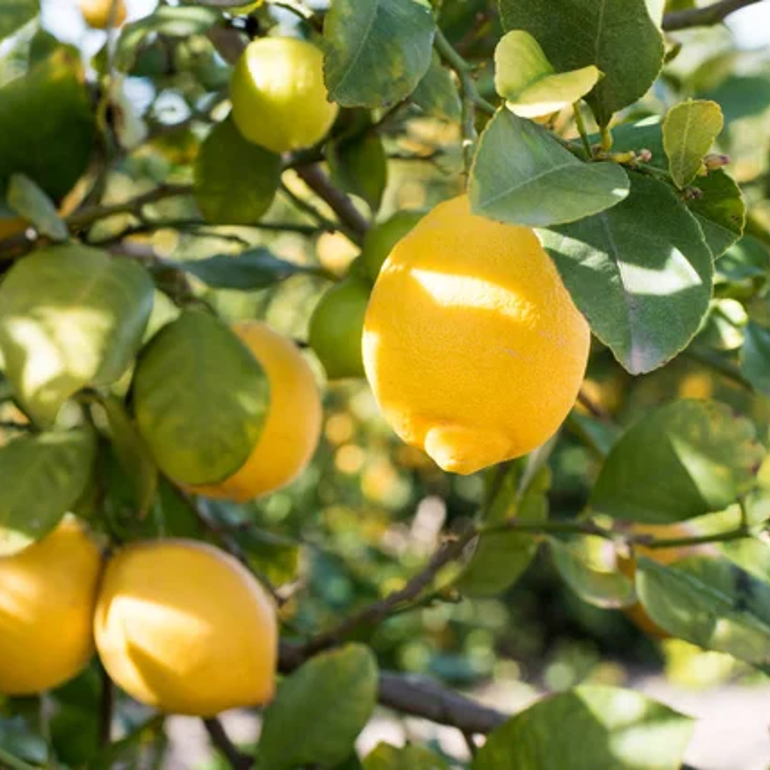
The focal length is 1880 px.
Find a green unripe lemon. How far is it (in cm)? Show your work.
Position in the image: (281, 94)
Endpoints: (267, 38), (294, 148)
Size in the image = √((294 - 267)² + (148 - 38)²) = 113 px
Physical size ≈ 4.5 cm
Depth = focal length × physical size / size in the image = 1880 × 4.5 / 113 = 74.9 cm
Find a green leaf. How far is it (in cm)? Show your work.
Position in the image: (637, 274)
Endpoints: (630, 173), (662, 364)
Size in the image = √((662 - 630)² + (364 - 173)²) = 194 px
Physical size ≈ 6.1 cm
Depth = focal length × physical size / size in the image = 1880 × 6.1 / 194 = 59.1 cm
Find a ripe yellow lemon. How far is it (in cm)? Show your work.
Position in the image: (472, 340)
Endpoints: (450, 200), (493, 463)
Size in the image = √((493 - 450)² + (463 - 200)²) = 266 px
Physical size ≈ 8.7 cm
Depth = focal length × physical size / size in the image = 1880 × 8.7 / 266 = 61.5 cm
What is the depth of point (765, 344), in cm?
83.6
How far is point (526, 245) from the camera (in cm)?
61.7
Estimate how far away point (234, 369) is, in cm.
81.7
